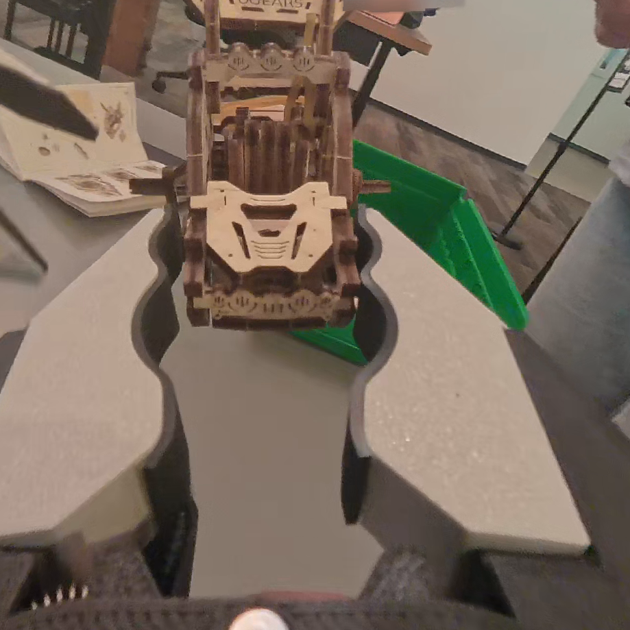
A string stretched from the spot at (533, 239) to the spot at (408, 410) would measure 3619 mm.
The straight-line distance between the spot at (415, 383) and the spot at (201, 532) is 249 mm.
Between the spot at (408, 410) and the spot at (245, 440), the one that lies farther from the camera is the spot at (245, 440).
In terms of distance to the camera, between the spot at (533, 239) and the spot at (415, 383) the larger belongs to the spot at (533, 239).
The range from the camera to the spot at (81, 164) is 523 mm.
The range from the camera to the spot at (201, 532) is 298 mm.
